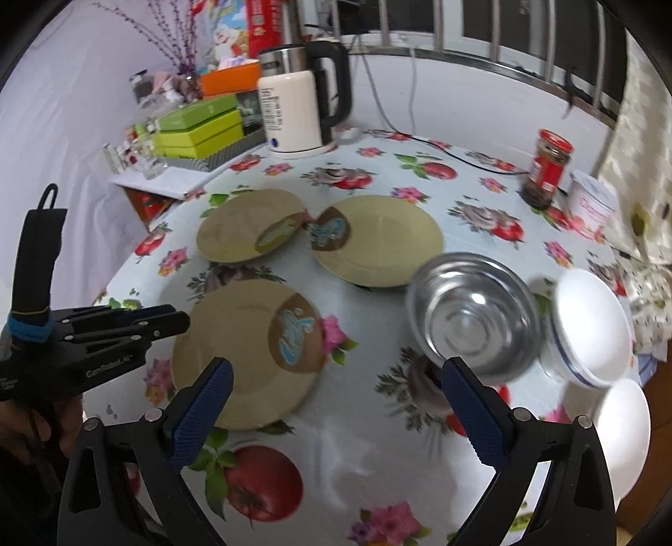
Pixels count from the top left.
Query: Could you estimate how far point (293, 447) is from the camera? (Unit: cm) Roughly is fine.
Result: ~17 cm
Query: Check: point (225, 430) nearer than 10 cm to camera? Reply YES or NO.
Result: NO
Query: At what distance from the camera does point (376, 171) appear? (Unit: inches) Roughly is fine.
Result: ~16 in
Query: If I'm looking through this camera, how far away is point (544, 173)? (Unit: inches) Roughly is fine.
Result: ~11 in
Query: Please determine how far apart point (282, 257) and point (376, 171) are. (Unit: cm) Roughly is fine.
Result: ~24 cm
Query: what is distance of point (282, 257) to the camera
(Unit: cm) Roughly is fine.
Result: ~30 cm
